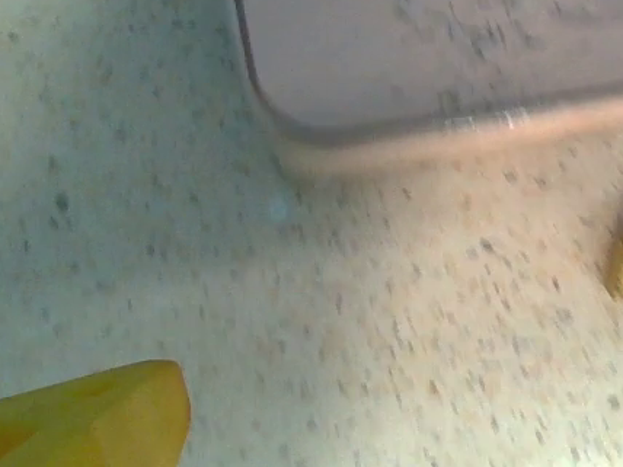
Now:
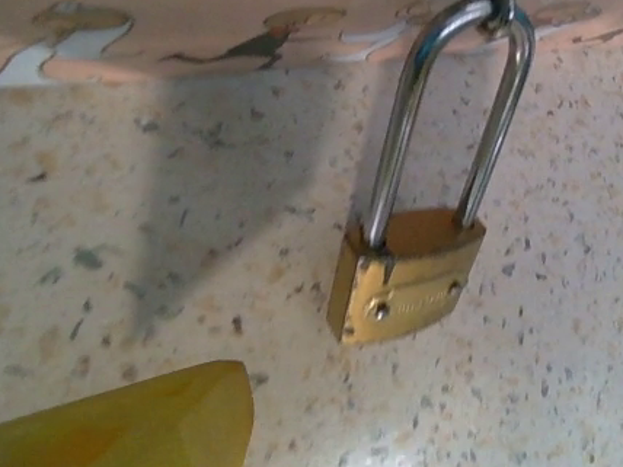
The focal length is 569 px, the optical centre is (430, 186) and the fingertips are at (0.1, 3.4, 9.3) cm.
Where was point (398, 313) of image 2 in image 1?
out of view
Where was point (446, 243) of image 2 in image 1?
out of view
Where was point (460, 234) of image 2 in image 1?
out of view
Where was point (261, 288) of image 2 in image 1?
[567, 265]
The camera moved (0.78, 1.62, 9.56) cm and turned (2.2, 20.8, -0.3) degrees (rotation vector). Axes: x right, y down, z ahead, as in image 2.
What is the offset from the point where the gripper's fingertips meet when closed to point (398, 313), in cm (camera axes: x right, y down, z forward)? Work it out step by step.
In image 1: out of view, so can't triangulate
Estimated depth: about 11.5 cm
Right of the camera = (x - centre x) * depth / focal length = (398 - 430) * 11.5 / 569 = -0.6 cm
Down from the camera = (y - centre y) * depth / focal length = (313 - 186) * 11.5 / 569 = 2.6 cm
From the fingertips = (right, down, depth) - fingertips = (-0.6, 2.6, 11.5) - (0.1, 3.4, 9.3) = (-0.7, -0.8, 2.2) cm
Between the fingers? no
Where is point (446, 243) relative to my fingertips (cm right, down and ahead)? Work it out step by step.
In image 1: out of view, so can't triangulate
Estimated depth: about 11.5 cm
Right of the camera = (x - centre x) * depth / focal length = (446 - 430) * 11.5 / 569 = 0.3 cm
Down from the camera = (y - centre y) * depth / focal length = (243 - 186) * 11.5 / 569 = 1.2 cm
From the fingertips = (right, down, depth) - fingertips = (0.3, 1.2, 11.5) - (0.1, 3.4, 9.3) = (0.2, -2.2, 2.2) cm
Between the fingers? no
